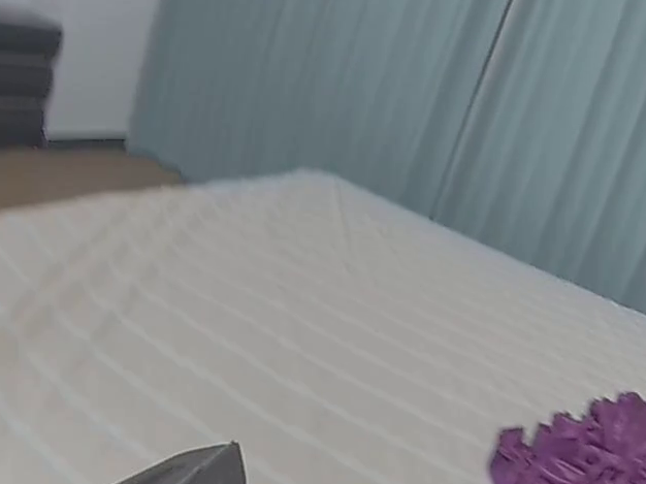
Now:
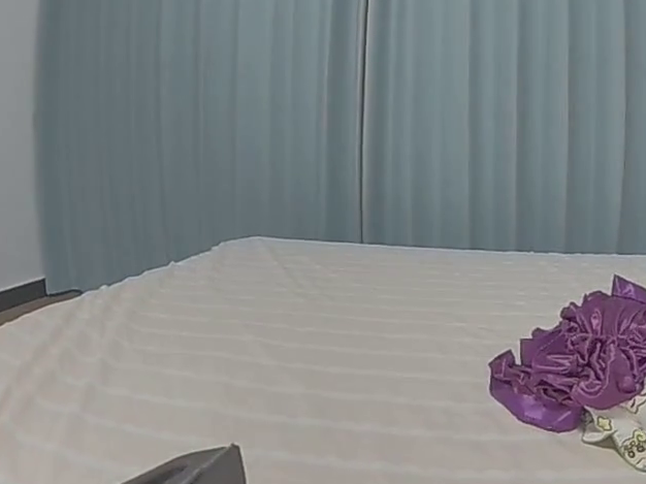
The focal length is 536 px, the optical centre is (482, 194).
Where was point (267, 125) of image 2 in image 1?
[382, 66]
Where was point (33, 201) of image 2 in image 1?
[139, 60]
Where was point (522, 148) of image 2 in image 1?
[622, 179]
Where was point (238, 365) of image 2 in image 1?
[260, 337]
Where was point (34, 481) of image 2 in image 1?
[23, 411]
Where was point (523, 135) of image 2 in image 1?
[627, 167]
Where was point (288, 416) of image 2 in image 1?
[285, 420]
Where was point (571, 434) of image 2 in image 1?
out of view
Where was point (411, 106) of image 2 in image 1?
[527, 98]
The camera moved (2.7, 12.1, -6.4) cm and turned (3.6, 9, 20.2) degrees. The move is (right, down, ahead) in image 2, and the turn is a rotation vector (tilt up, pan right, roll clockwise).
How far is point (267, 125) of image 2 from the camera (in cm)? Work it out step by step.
In image 1: (382, 66)
Lens distortion: too large to triangulate
Depth by eye ≈ 201.5 cm
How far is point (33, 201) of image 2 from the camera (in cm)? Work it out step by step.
In image 1: (139, 60)
Lens distortion: too large to triangulate
Depth by eye ≈ 204.1 cm
